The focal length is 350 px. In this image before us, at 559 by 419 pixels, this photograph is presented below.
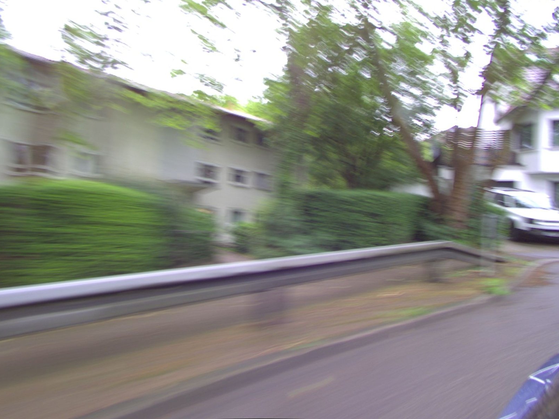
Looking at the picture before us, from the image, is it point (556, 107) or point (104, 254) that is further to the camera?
point (556, 107)

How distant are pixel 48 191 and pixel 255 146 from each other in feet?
64.8

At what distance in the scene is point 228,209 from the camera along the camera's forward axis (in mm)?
21827

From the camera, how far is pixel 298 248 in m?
7.50

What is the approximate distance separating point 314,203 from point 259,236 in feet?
7.23

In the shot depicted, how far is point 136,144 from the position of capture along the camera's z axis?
1691 cm

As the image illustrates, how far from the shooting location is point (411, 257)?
18.1 feet

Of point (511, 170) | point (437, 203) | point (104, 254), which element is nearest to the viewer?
point (104, 254)

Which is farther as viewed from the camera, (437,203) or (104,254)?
(437,203)

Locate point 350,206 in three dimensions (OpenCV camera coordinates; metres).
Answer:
(1.79, -0.06, 8.86)

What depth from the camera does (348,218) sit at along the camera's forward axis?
28.7 ft

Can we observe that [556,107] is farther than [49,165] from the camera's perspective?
Yes

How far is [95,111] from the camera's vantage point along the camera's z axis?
215 inches

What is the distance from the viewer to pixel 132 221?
15.6 feet

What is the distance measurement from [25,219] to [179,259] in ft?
14.6

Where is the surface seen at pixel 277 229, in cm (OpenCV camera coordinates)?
(-6, 47, 828)

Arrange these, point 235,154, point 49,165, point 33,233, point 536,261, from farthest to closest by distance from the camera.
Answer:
point 235,154, point 536,261, point 49,165, point 33,233

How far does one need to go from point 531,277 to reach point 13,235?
9.08 meters

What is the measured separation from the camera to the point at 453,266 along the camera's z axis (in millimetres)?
8340

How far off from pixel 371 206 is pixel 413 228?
8.92 ft

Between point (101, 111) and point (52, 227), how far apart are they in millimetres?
2359

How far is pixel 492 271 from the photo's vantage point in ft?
23.8

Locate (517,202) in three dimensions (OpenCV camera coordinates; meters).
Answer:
(9.90, -0.29, 14.95)
